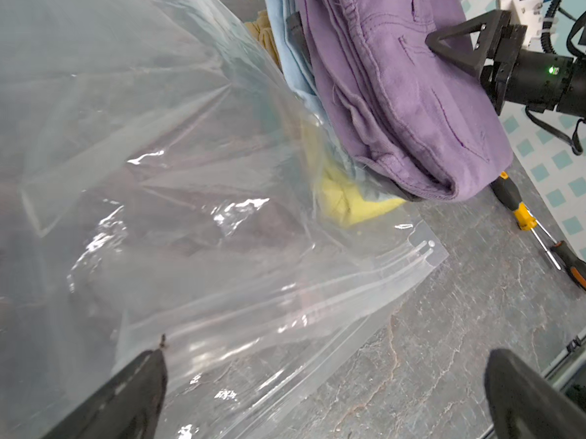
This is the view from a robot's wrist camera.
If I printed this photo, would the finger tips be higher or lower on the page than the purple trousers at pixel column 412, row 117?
Lower.
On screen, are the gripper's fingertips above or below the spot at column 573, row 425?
Above.
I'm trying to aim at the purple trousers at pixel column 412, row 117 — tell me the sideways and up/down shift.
Right 3 inches / up 0 inches.
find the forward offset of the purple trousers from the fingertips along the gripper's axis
9 inches.
